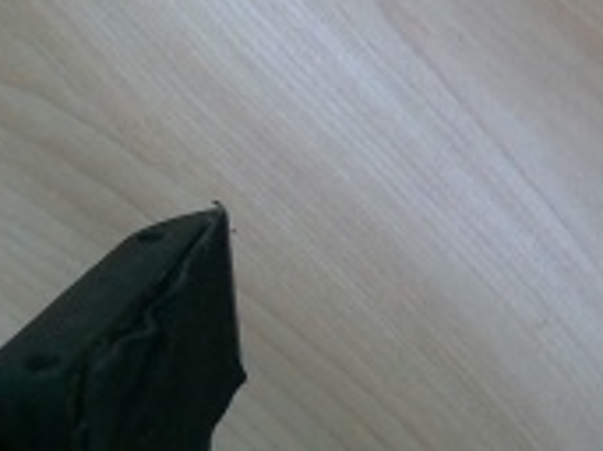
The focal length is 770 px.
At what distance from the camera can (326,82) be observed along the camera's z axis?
25.7cm

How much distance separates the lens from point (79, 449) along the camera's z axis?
0.227 feet

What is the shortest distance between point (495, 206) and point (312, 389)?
0.277ft

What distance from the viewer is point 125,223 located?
0.26 m

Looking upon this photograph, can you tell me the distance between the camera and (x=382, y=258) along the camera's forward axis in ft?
0.83

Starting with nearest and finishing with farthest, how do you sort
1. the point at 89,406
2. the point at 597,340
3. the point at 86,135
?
the point at 89,406, the point at 597,340, the point at 86,135

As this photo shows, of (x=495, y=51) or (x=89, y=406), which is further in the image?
(x=495, y=51)

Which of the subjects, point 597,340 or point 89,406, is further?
point 597,340

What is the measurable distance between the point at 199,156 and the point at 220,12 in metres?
0.05

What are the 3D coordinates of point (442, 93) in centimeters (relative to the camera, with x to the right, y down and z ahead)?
(4.7, -4.5, 25.3)

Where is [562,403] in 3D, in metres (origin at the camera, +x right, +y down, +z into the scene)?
(0.086, 0.059, 0.244)

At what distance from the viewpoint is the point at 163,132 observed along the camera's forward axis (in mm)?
262

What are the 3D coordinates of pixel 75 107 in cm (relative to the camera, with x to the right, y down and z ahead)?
(-7.0, -3.8, 26.5)

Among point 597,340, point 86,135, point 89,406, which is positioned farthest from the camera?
point 86,135

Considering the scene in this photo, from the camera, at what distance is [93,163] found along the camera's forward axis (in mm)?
264

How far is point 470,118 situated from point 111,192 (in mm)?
119

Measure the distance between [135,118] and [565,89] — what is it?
0.468ft

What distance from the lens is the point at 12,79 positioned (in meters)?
0.27

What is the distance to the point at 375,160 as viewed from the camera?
254 millimetres

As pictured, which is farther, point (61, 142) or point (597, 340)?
point (61, 142)

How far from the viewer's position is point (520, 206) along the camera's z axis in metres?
0.25

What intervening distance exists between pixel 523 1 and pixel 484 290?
100mm

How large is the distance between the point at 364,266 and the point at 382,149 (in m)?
0.04
